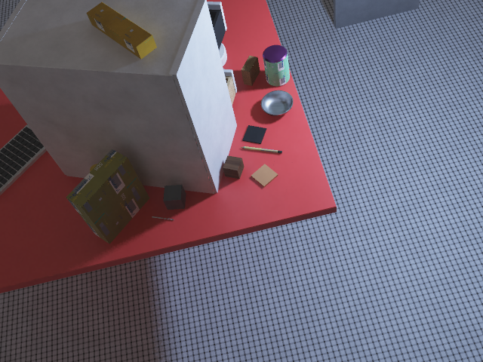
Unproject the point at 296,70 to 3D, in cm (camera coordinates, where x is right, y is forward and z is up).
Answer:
(27.8, 274.1, 55.3)

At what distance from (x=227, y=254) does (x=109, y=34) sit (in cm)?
122.3

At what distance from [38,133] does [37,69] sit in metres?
0.280

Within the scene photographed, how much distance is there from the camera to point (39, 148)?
168.5cm

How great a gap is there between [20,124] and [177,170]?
0.652 metres

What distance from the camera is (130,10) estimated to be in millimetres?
1272

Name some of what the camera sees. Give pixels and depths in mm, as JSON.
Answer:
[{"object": "can", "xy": [276, 65], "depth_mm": 1620}, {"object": "tile", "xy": [264, 175], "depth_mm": 1520}]

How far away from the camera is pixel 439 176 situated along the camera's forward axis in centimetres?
229.1

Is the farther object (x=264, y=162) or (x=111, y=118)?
(x=264, y=162)

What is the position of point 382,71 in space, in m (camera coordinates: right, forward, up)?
(0.682, 2.656, 0.532)

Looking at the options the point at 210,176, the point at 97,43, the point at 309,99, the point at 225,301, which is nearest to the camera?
the point at 97,43

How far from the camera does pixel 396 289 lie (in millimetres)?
2054

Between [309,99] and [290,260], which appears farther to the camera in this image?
[309,99]

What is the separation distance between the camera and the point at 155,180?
5.018ft

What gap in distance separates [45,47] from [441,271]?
1.591 metres

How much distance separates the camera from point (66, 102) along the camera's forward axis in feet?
4.281

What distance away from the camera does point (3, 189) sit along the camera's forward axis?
162.3cm

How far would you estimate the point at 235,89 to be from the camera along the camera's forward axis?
1676 mm
